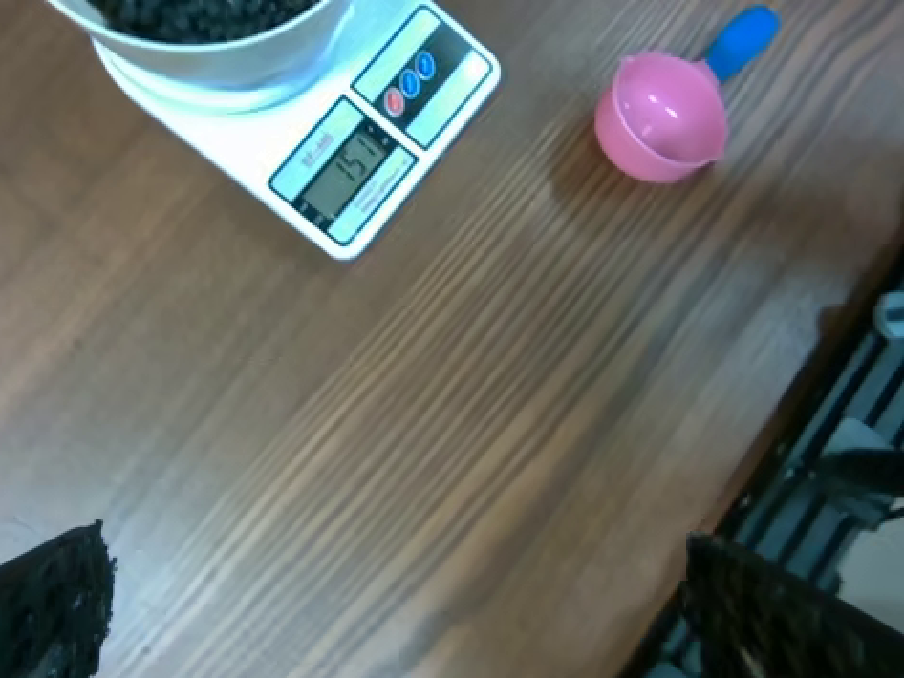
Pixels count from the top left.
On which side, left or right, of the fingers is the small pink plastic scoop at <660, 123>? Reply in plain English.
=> I'm going with right.
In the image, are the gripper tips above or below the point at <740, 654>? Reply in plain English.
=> The gripper tips appear above the point at <740, 654> in the image.
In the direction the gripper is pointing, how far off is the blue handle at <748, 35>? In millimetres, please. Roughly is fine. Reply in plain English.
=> Something like 337 millimeters.
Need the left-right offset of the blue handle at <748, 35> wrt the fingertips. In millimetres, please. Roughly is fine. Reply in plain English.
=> From here, 199 millimeters to the right.
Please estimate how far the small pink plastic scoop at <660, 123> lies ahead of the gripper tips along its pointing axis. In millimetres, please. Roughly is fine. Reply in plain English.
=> 319 millimeters ahead.
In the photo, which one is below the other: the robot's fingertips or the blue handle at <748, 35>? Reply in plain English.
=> The robot's fingertips appear below the blue handle at <748, 35> in the photo.
